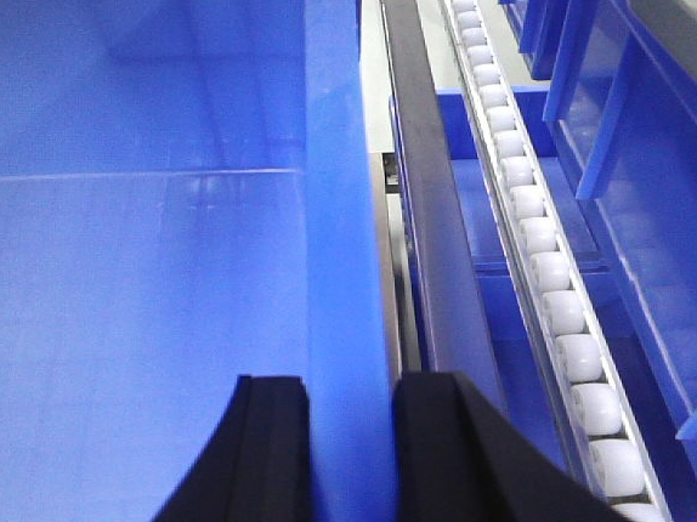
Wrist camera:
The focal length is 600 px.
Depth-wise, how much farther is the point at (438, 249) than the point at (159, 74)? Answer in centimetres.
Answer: 10.4
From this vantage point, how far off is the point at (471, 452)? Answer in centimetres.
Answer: 8.9
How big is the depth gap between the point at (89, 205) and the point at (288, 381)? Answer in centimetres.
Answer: 21.7
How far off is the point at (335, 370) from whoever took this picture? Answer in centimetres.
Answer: 12.3
